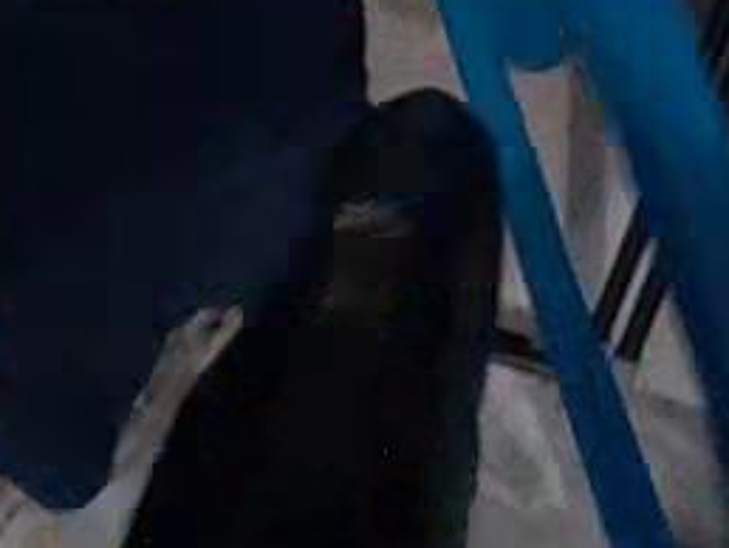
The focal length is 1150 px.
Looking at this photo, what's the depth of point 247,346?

7.2 centimetres

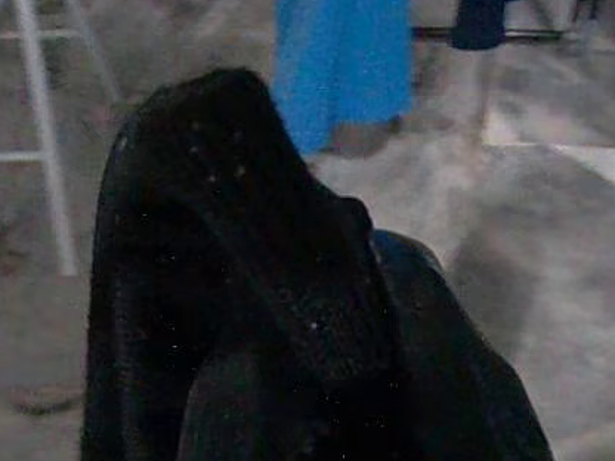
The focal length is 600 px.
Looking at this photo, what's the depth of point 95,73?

116.7 centimetres

